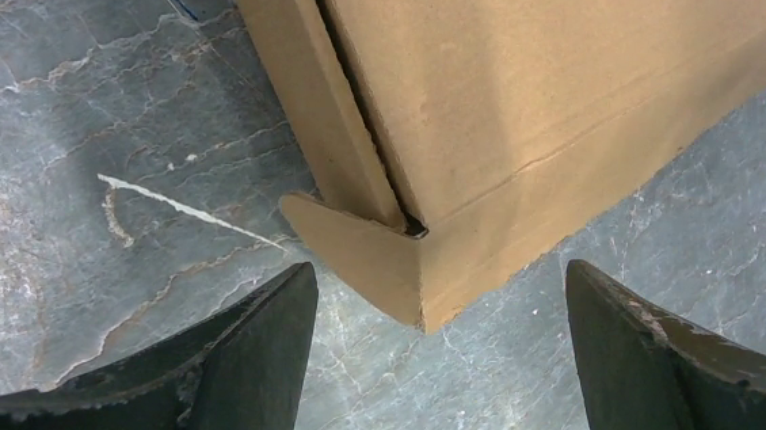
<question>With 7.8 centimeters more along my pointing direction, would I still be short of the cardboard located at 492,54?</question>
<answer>no</answer>
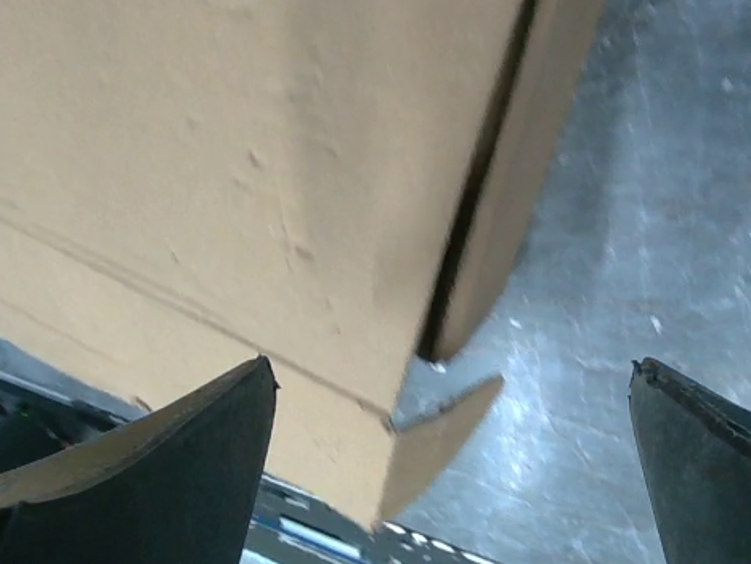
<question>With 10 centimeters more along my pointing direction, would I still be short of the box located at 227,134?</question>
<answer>no</answer>
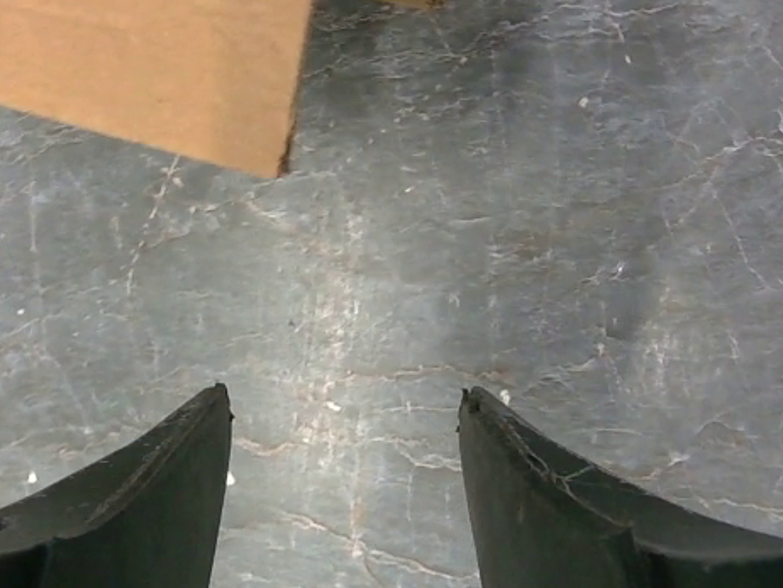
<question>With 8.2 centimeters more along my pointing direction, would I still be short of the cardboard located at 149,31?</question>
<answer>no</answer>
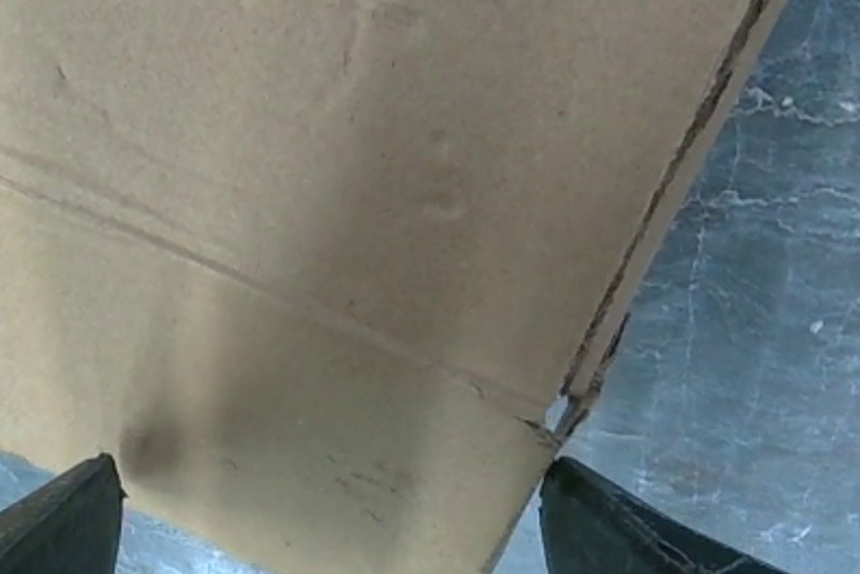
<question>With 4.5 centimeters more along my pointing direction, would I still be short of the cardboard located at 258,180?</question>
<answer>no</answer>
